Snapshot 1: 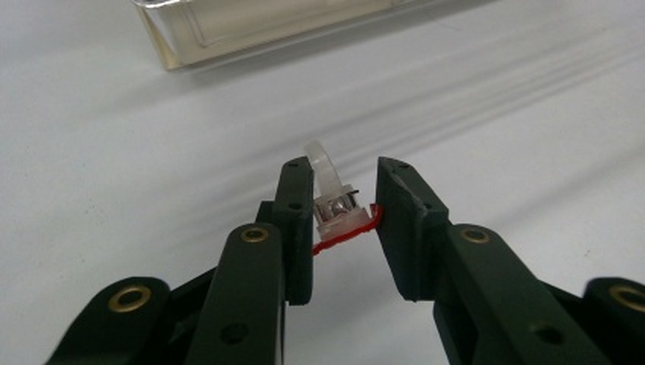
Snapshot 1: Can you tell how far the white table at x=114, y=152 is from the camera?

0.16 m or so.

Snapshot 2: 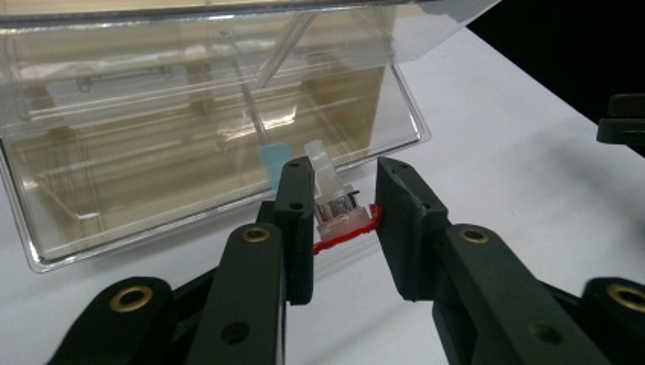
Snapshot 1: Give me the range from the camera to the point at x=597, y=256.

About 0.16 m from the camera.

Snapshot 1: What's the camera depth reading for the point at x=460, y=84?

Close to 0.19 m.

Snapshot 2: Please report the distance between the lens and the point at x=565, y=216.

0.36 m or so.

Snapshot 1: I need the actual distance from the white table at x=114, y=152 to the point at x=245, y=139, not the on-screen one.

That's roughly 0.06 m.

